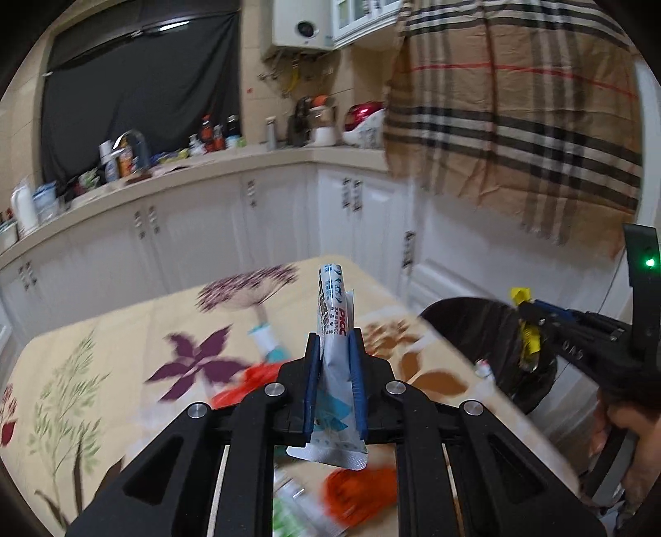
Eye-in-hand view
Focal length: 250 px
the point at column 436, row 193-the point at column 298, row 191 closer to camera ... point at column 436, row 193
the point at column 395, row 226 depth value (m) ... 0.781
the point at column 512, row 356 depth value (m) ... 0.394
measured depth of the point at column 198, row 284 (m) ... 1.062
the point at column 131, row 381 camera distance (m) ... 0.213
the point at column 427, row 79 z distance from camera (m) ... 0.425
